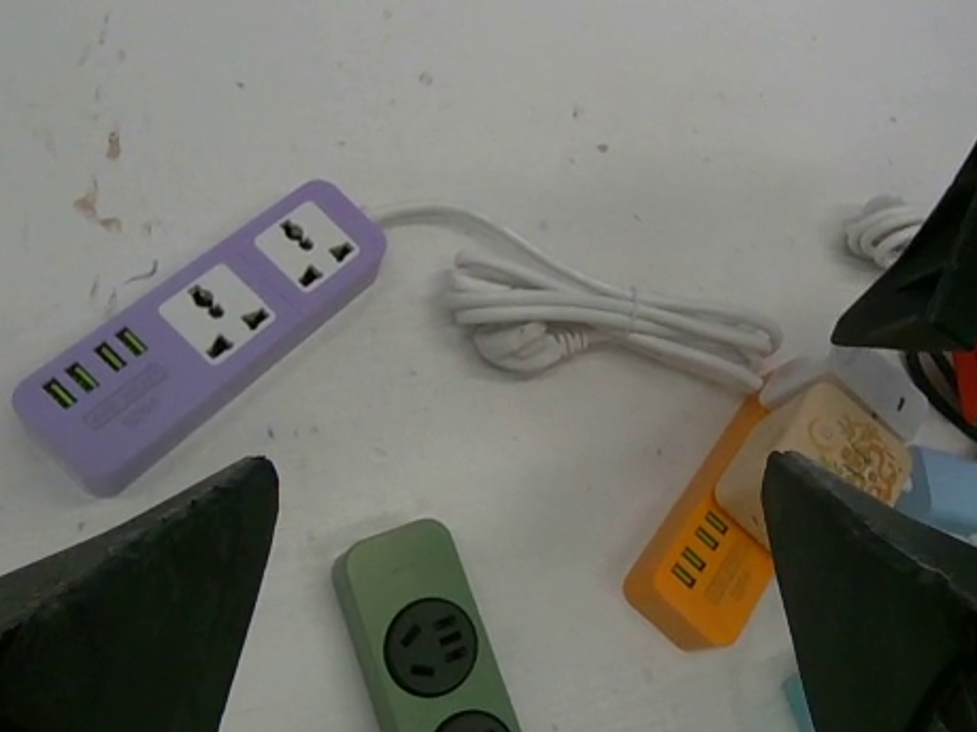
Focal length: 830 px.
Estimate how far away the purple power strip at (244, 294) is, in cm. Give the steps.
Physical size ≈ 15.5 cm
Endpoints: (53, 450), (354, 205)
Size in the image = sqrt((354 - 53)^2 + (450 - 205)^2) = 388 px
Distance from the camera = focal length * physical size / size in the image = 830 * 15.5 / 388 = 33.2 cm
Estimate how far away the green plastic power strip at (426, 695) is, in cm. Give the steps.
Physical size ≈ 4.8 cm
Endpoints: (377, 713), (498, 671)
Size in the image = sqrt((498 - 377)^2 + (713 - 671)^2) = 128 px
Distance from the camera = focal length * physical size / size in the image = 830 * 4.8 / 128 = 31.1 cm
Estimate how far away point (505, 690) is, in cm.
32.6
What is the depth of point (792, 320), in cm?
49.1
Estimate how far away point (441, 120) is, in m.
0.452
